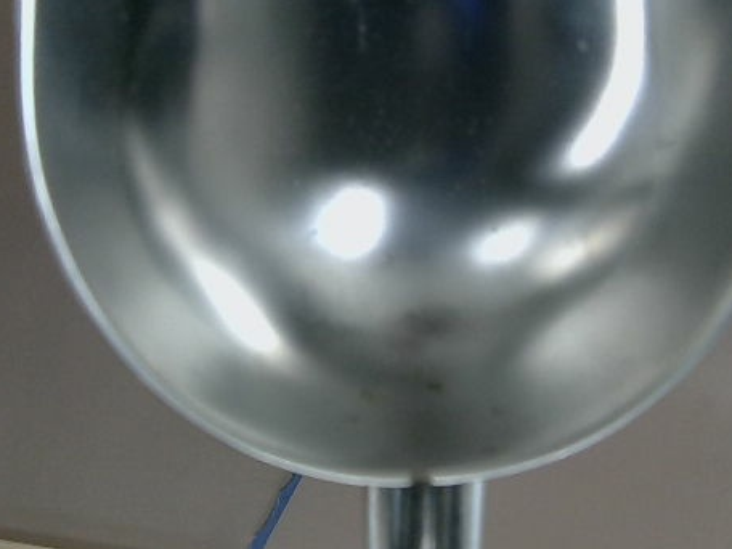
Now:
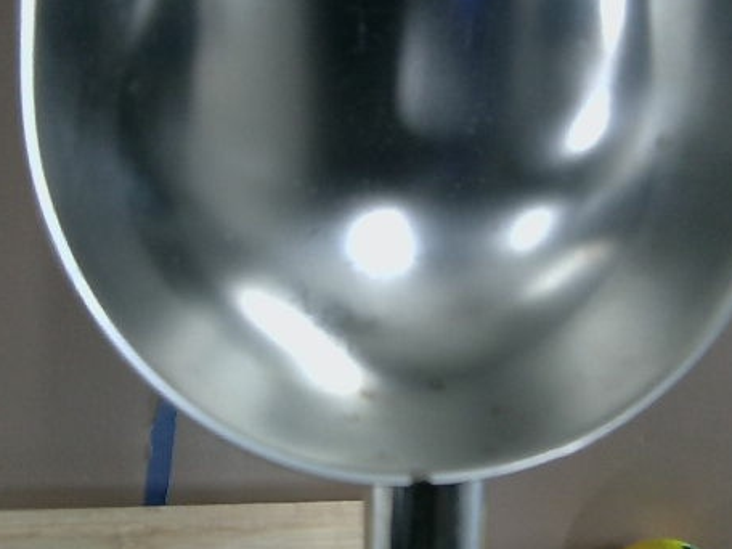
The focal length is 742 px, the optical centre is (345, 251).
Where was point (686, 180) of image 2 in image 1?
moved
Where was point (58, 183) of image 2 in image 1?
on the gripper
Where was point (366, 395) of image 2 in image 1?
moved
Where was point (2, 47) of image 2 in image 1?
hidden
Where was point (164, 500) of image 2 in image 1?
out of view
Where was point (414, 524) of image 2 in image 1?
moved
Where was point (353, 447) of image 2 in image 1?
moved
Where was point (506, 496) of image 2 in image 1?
out of view
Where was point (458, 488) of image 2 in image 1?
on the gripper
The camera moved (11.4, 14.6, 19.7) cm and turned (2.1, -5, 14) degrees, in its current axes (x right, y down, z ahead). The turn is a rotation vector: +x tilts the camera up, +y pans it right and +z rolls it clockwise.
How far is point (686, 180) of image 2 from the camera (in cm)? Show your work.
Same point in image 1: it moved, so can't triangulate
Estimated depth: about 12.7 cm
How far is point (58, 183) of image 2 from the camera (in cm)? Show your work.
Same point in image 1: it moves with the camera, so can't triangulate
Estimated depth: about 10.3 cm
